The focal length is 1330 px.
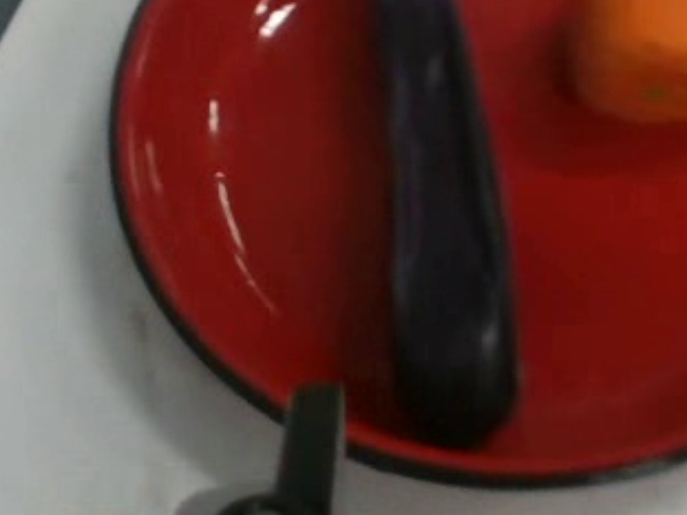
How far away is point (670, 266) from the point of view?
39.1 centimetres

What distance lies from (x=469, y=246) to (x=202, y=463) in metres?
0.103

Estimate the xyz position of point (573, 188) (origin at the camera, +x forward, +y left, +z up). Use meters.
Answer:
(0.406, -0.070, 0.021)

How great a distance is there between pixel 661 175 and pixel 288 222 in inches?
4.54

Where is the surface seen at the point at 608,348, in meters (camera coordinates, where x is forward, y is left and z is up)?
(0.381, -0.076, -0.026)

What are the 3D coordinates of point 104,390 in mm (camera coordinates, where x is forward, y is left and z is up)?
(403, 70, -39)

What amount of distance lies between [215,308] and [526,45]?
136 mm

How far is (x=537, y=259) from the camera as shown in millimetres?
397

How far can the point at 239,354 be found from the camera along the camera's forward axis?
1.200 feet

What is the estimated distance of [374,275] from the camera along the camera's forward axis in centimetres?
40.0

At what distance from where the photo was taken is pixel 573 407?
0.370 meters

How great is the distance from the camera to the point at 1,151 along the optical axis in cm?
44.2

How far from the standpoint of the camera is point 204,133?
42.2 centimetres

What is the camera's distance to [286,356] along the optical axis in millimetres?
381

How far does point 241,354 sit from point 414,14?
0.111 metres

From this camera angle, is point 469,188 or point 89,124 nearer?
point 469,188

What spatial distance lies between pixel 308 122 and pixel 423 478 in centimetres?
13.3

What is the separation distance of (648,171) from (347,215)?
93 millimetres

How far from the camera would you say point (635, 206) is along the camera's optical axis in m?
0.401

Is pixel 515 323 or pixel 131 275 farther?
pixel 131 275
